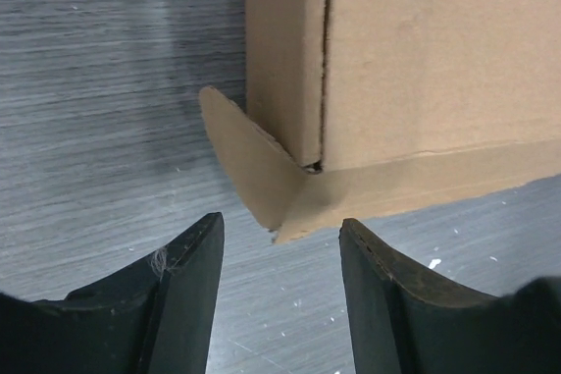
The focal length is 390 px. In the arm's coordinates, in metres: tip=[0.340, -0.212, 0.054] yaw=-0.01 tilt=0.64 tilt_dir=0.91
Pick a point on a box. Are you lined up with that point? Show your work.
Box: pixel (422, 71)
Spot straight below the gripper: (278, 220)
Offset right in the picture ≈ 0.051 m
Offset up in the picture ≈ 0.057 m
Picture right, in the arm's axes = (cos(yaw), sin(yaw)) = (cos(-0.01), sin(-0.01)) = (1.000, -0.010)
Picture up, in the arm's axes = (-sin(yaw), cos(yaw)) = (0.010, 1.000)
Move = offset right * picture right + offset up * picture up = 0.051 * (1.000, -0.010) + 0.057 * (0.010, 1.000) = (0.052, 0.056) m
Target = tip + move = (0.340, -0.212) + (0.052, 0.056) = (0.392, -0.156) m
Length of the move = sqrt(0.052^2 + 0.056^2) = 0.076 m
Lined up (within 0.02 m)? 0.076 >= 0.02, so no
